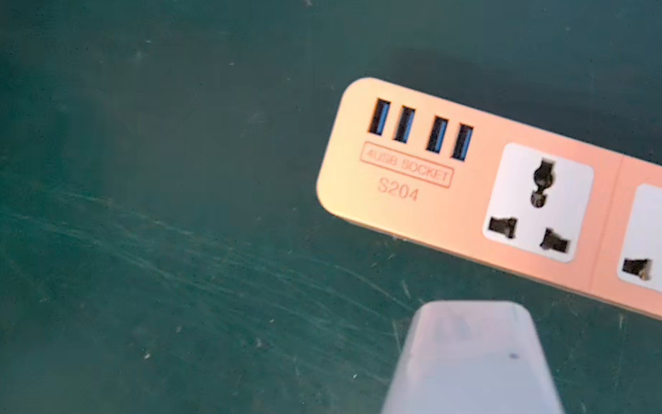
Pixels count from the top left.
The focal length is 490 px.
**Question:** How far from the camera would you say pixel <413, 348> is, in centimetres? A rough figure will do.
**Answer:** Estimated at 9 centimetres.

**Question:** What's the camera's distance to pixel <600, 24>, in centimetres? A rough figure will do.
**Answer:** About 19 centimetres from the camera.

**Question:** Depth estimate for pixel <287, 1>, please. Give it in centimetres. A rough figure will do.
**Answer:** About 23 centimetres from the camera.

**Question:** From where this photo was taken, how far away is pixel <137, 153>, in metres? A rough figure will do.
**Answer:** Its depth is about 0.24 metres.

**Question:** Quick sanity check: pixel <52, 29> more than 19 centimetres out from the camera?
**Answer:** yes

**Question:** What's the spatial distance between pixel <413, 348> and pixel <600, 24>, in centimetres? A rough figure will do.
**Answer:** The distance is about 17 centimetres.

